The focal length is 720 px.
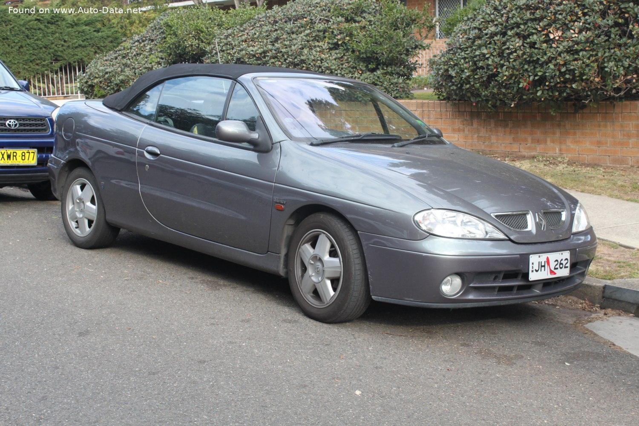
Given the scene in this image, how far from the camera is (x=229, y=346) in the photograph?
4109 millimetres

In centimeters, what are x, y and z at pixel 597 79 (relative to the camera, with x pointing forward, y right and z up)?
(912, 353, 170)

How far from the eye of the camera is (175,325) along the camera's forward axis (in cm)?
446

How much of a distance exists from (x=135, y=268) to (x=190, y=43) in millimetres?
9405

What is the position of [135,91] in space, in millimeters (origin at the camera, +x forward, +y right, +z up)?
(6043, -1546, 1017)

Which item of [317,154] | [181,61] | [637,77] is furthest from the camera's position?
[181,61]

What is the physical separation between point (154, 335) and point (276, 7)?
976cm

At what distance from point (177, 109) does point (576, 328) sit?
3.33 meters

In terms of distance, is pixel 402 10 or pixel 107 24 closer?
pixel 402 10

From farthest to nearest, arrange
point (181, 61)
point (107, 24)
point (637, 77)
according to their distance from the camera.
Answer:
point (107, 24) → point (181, 61) → point (637, 77)

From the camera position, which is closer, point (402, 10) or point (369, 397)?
point (369, 397)

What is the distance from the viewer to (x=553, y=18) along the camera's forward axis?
30.8ft

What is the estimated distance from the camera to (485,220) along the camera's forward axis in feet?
13.7

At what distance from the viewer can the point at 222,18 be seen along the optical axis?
14594 millimetres

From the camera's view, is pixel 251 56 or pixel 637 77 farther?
pixel 251 56

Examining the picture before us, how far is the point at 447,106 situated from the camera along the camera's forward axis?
11008mm

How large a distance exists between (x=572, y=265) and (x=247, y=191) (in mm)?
2177

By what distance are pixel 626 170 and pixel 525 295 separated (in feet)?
19.9

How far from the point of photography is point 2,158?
8062mm

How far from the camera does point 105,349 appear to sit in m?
4.01

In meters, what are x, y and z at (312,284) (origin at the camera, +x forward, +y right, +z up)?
(4.56, -0.04, -0.45)

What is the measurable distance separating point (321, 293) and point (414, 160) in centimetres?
110

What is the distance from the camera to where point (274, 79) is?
5375mm
